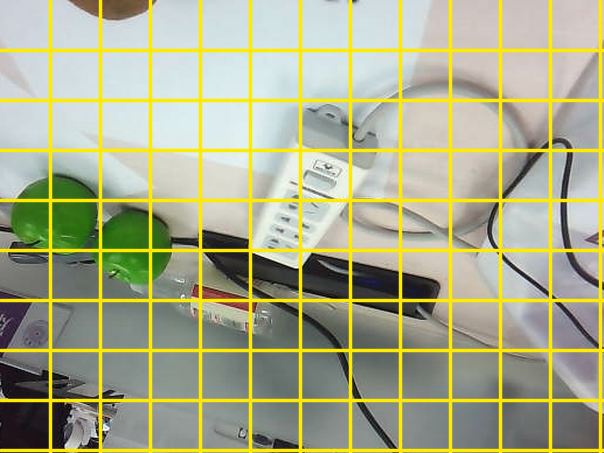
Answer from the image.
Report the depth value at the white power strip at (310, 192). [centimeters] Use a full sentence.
From the look of it, the white power strip at (310, 192) is 38.4 cm from the camera.
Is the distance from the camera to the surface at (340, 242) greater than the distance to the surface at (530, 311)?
yes
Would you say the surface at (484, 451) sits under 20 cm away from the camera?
no
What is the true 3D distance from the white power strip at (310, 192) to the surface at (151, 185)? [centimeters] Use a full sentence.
The direct distance between the white power strip at (310, 192) and the surface at (151, 185) works out to 20.8 cm.
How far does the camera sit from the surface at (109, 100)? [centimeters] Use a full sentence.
The surface at (109, 100) is at a depth of 41.3 cm.
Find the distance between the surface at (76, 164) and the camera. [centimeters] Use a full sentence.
In this image, the depth of the surface at (76, 164) is roughly 52.4 cm.
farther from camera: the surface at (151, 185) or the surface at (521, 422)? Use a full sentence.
Checking the surface at (151, 185) against the surface at (521, 422), the farther from the camera turns out to be the surface at (521, 422).
